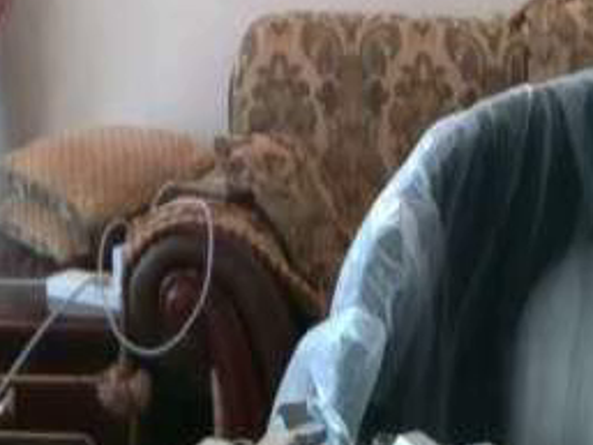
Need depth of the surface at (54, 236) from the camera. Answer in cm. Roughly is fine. 180 centimeters
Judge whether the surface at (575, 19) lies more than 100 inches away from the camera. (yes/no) No
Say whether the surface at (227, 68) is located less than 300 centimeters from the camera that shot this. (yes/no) Yes
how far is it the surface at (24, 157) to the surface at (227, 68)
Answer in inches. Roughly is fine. 25 inches
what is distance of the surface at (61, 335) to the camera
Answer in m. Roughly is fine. 1.48 meters
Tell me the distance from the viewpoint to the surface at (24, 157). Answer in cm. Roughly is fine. 188 centimeters
